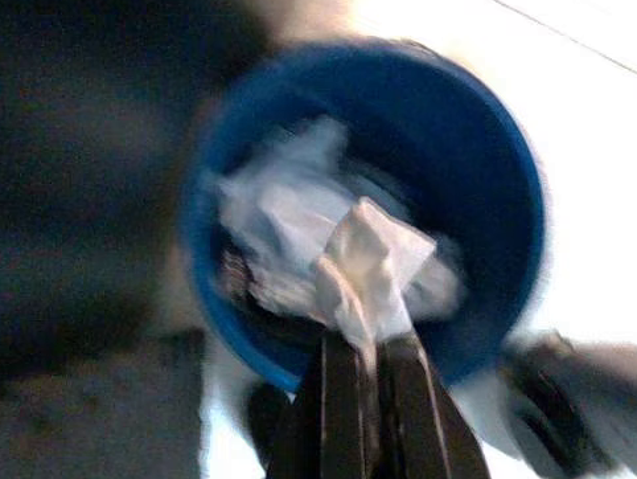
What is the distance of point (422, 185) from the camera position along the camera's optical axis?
56.0 centimetres

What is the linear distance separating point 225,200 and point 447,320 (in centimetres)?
23.3

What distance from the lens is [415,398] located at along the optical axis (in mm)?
78

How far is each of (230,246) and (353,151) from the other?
16.6 cm

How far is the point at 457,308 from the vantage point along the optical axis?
1.660 feet

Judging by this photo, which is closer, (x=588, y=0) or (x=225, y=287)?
(x=225, y=287)

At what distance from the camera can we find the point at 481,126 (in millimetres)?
460

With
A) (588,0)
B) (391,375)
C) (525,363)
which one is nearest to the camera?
(391,375)

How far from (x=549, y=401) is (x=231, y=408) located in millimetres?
327

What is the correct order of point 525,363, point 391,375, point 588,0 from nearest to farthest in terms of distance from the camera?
point 391,375, point 525,363, point 588,0

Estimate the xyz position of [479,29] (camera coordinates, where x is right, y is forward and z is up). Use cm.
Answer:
(21.2, 71.2, 27.7)

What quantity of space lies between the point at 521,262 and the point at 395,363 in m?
0.400

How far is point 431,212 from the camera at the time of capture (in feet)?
1.843

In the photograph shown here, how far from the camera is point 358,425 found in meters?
0.073

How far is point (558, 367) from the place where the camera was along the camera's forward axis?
36.8 centimetres

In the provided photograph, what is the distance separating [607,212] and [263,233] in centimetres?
48.6

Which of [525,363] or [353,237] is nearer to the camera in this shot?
[353,237]

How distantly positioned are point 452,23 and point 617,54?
25.8cm

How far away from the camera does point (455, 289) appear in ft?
1.689

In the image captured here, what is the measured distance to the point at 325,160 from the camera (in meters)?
0.531

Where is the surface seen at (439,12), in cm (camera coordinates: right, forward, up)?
(15.7, 70.2, 29.5)

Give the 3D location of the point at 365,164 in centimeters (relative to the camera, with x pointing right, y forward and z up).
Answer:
(4.9, 56.5, 7.8)

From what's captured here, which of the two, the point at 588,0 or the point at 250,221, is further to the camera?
the point at 588,0
